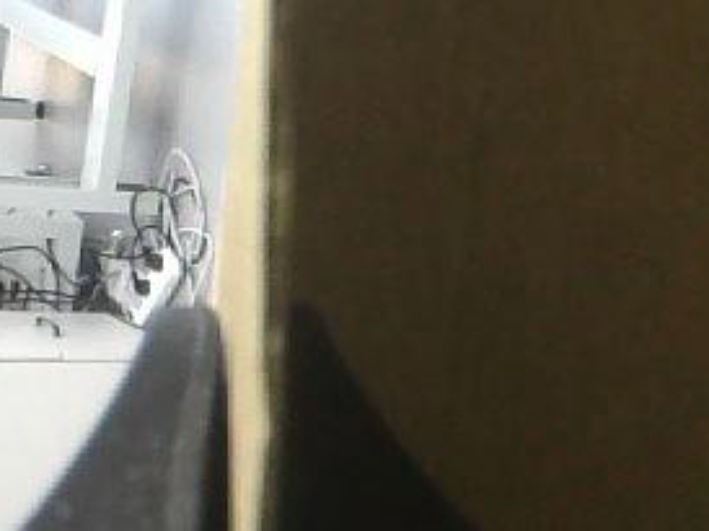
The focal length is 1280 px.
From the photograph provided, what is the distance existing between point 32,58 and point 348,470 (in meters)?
3.586

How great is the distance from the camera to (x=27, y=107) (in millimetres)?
3488

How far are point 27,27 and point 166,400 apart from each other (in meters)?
3.333

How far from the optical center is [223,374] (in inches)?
4.14

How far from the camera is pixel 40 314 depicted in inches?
107.56

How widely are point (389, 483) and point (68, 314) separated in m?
2.758

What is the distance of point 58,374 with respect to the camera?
2437 millimetres

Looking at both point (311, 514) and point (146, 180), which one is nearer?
point (311, 514)

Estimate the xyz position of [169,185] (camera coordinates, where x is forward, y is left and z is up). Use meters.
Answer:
(2.738, 0.396, 0.168)

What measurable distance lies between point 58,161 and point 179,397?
3296 millimetres

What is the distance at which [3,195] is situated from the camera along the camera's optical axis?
280.5 centimetres

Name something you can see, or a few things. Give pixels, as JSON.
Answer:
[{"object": "board", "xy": [702, 24]}]

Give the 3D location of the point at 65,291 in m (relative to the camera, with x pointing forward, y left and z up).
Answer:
(2.898, 0.652, -0.062)

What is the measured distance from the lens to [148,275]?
278.4 cm

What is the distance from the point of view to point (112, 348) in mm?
2577

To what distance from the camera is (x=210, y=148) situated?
258.7 centimetres
